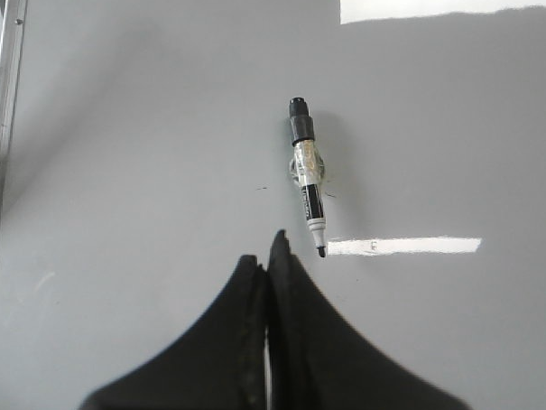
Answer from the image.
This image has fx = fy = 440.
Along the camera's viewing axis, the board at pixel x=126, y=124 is 0.403 metres out.
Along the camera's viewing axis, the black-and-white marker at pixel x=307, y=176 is 0.345 metres out.
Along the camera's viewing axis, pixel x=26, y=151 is 0.403 metres out.
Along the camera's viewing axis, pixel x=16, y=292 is 0.382 metres out.
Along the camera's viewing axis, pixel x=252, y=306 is 0.087 metres out.
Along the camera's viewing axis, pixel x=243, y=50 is 0.406 metres out.
